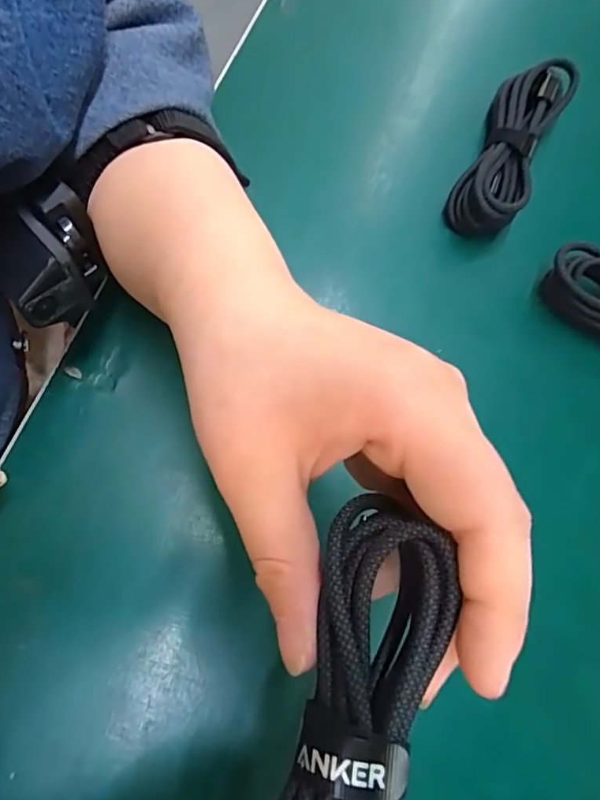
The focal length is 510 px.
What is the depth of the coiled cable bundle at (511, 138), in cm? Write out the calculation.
Opposite edges: (553, 58), (469, 239)
Real size ≈ 10.7 cm
Apparent size = √((553 - 469)² + (239 - 58)²) = 200 px
Distance = focal length · real size / apparent size = 510 · 10.7 / 200 = 27.3 cm
